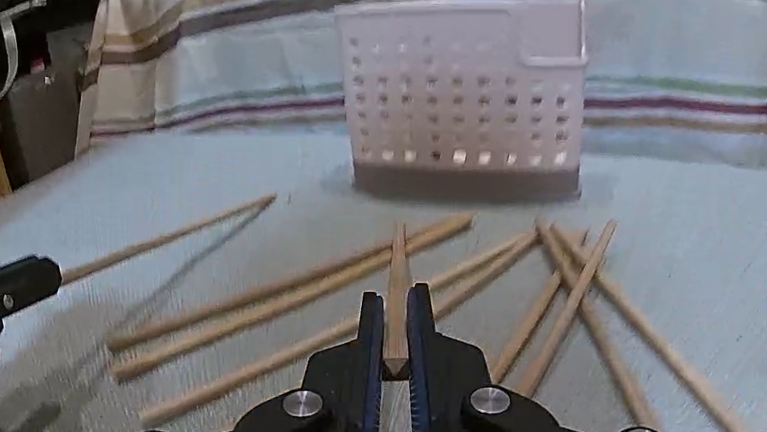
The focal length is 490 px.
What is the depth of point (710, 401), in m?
0.161
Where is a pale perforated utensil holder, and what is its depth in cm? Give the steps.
Position in the image: (459, 94)
Edge pixels: (345, 102), (583, 96)
Apparent size = √((583 − 345)² + (102 − 96)²) = 238 px
Real size ≈ 17.9 cm
Distance from the camera = focal length × real size / apparent size = 490 × 17.9 / 238 = 36.9 cm
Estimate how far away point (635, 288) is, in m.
0.243
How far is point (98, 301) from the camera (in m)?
0.269
